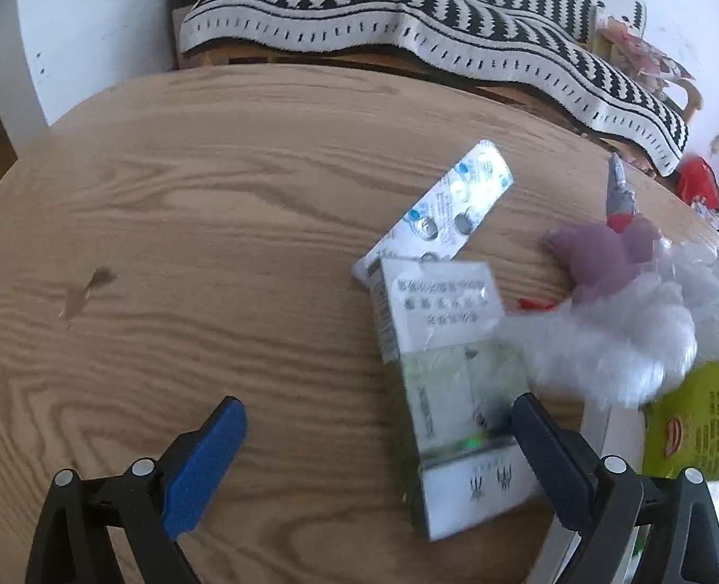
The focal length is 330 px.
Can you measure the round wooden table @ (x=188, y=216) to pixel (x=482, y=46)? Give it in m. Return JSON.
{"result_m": 0.84}
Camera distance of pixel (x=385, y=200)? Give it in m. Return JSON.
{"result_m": 0.18}
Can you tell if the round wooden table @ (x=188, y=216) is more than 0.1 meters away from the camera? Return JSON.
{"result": true}
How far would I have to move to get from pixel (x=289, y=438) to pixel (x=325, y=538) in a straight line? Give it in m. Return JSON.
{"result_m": 0.04}
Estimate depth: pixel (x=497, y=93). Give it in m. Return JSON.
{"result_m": 0.72}
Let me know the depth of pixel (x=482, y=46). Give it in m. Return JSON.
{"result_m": 0.62}
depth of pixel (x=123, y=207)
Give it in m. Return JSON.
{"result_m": 0.17}
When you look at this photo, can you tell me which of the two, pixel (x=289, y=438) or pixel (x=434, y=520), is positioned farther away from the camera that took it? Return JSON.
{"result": "pixel (x=289, y=438)"}
